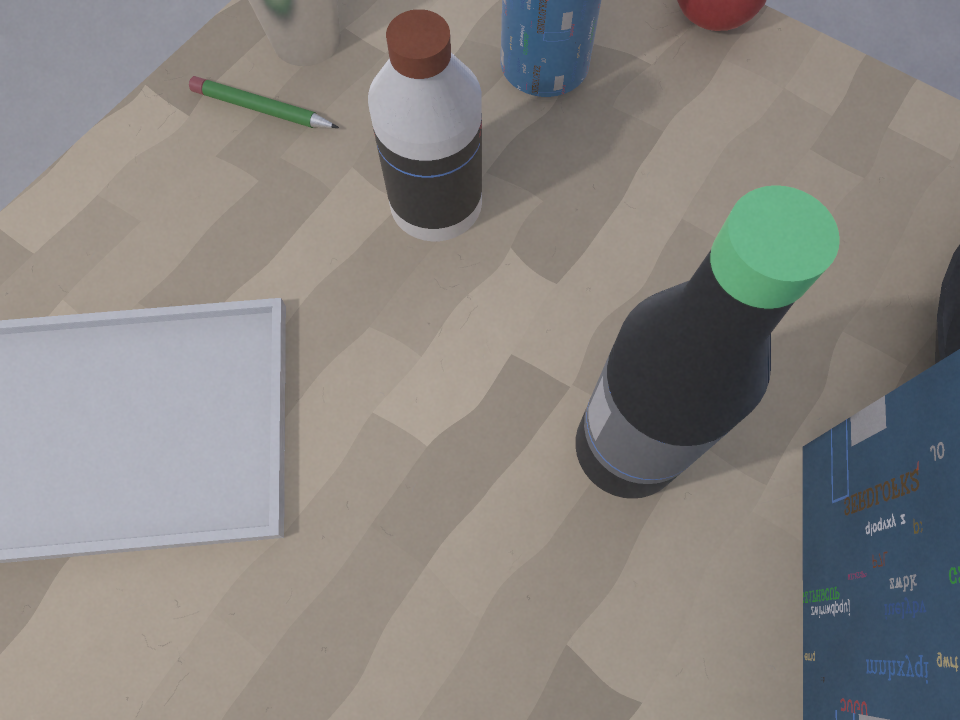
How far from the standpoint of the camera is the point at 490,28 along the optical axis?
52.7 centimetres

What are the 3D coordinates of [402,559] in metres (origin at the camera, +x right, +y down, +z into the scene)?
(-0.041, 0.107, 0.395)

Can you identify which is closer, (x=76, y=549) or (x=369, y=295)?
(x=76, y=549)

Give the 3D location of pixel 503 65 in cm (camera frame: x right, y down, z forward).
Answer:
(1.6, -19.8, 49.8)

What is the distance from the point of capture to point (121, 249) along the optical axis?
46.4cm

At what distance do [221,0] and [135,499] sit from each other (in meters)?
1.72

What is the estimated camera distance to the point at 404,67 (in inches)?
13.66

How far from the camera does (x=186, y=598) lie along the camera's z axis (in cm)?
38.8

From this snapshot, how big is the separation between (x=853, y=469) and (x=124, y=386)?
392 millimetres

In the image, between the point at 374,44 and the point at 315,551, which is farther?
the point at 374,44

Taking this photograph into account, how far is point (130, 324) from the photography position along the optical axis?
44.2 centimetres

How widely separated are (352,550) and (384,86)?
241 millimetres

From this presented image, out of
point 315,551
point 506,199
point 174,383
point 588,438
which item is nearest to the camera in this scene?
point 588,438

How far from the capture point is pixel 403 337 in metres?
0.44

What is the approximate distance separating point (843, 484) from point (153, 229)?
424 millimetres

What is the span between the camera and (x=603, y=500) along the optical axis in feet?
1.33

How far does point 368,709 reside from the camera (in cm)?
36.9

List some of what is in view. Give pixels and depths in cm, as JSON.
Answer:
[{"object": "bottle", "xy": [428, 129], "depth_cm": 37.0}]
